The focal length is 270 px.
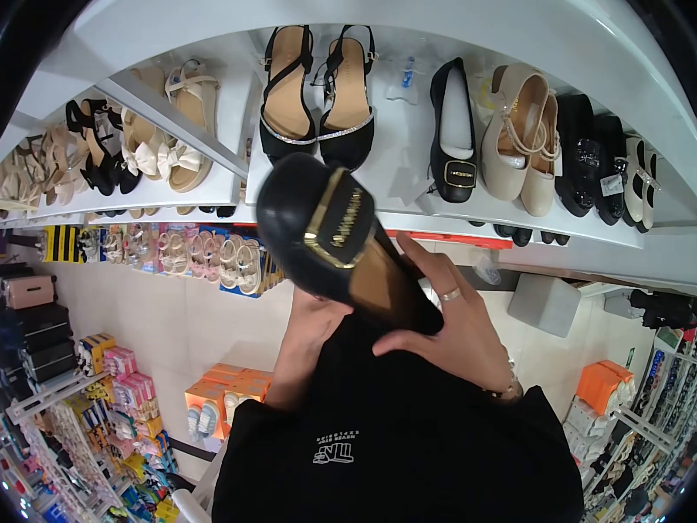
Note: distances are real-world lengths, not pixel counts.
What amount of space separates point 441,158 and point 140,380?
2.26 metres

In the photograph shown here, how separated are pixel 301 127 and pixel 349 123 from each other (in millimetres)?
76

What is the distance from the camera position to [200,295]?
5.000 feet

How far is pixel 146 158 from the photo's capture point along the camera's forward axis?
1.115ft

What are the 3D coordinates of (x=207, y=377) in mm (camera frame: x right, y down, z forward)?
(-835, 691, 1330)

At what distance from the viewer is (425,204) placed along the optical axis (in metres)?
0.41

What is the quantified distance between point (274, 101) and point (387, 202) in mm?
233

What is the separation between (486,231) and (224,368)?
1592 millimetres

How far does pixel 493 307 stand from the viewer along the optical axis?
140.8 cm

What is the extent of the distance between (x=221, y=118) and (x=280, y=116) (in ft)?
0.50

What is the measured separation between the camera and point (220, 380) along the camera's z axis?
1.32m

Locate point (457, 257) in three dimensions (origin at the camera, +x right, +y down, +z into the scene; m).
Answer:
(0.617, -0.019, 1.429)

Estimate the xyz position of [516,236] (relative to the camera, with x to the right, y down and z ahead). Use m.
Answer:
(0.552, -0.080, 0.756)

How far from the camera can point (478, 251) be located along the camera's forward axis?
4.604 feet

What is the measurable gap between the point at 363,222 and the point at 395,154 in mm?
303

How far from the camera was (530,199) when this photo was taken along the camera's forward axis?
378mm

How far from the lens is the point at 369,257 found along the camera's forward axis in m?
0.24

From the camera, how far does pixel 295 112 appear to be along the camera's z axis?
348 mm
